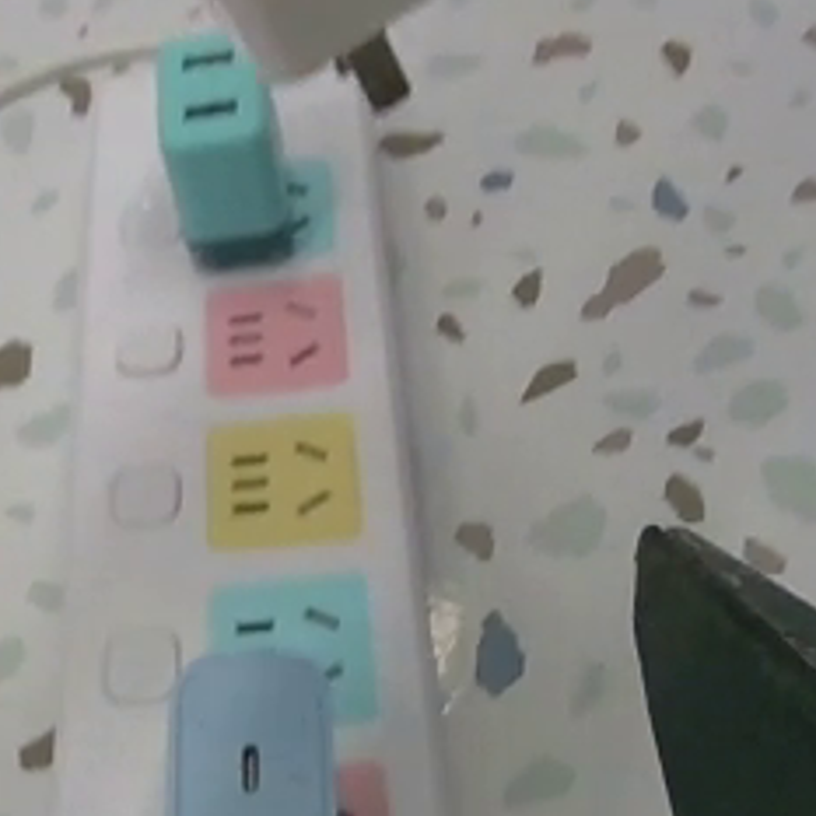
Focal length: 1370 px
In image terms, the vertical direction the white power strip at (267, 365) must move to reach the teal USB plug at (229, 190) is up.
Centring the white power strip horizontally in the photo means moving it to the right.
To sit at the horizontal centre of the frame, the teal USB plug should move right.
